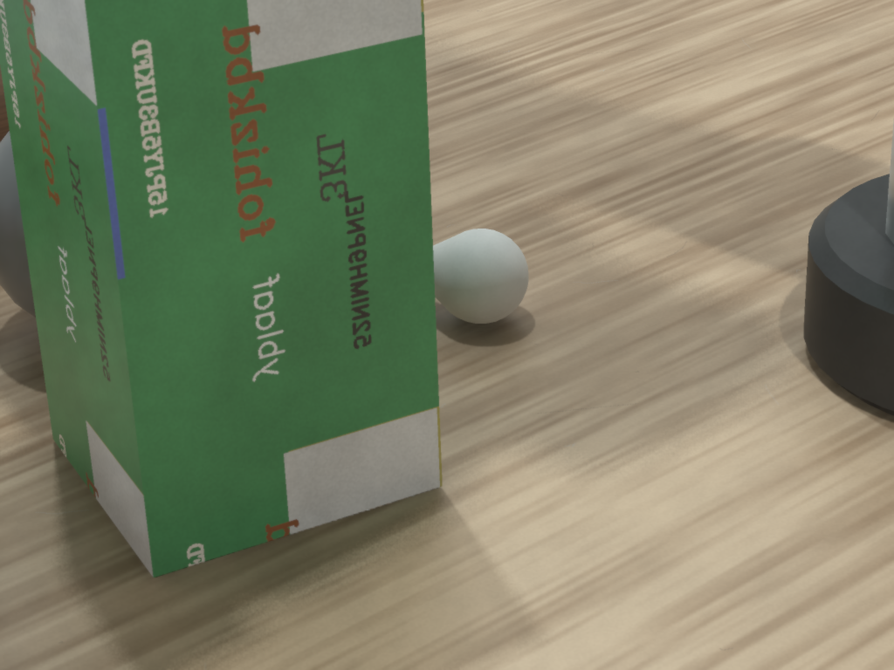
[INFO] camera range gap the bulb at pixel (479,275) over the surface at (183,125) (millimetres): 132
[INFO] larger camera distance the surface at (205,311) or the surface at (823,336): surface at (823,336)
[INFO] camera depth of the surface at (378,325) (millimetres): 494
[INFO] depth to the surface at (433,82) (millimetres): 751
[INFO] distance between the bulb at pixel (479,275) and the surface at (823,336) (millimetres): 93
[INFO] the surface at (860,488) depth value (millimetres): 518
[INFO] depth reading for the surface at (417,141) (millimetres): 478
